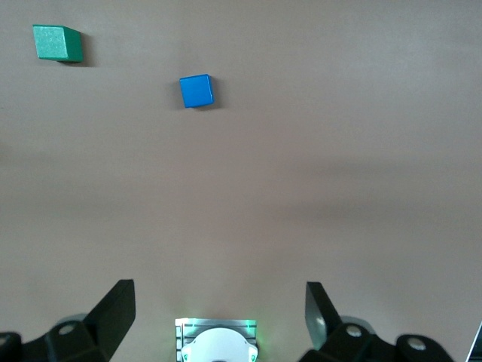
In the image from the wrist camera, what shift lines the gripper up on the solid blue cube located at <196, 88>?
64 millimeters left and 178 millimeters up
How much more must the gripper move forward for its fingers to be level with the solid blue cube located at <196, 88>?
352 millimeters
